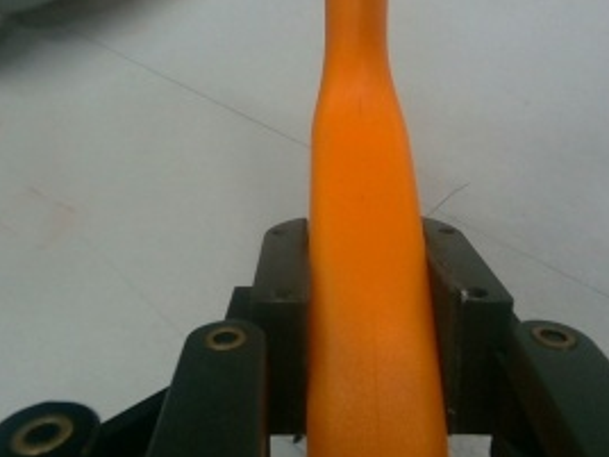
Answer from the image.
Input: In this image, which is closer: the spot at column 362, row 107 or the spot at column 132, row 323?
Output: The spot at column 362, row 107
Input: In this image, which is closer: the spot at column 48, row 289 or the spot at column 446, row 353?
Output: The spot at column 446, row 353
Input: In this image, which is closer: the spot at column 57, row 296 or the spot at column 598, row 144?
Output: The spot at column 598, row 144
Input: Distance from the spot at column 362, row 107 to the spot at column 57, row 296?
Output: 6.4 inches
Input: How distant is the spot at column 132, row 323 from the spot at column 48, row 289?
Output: 2.0 inches
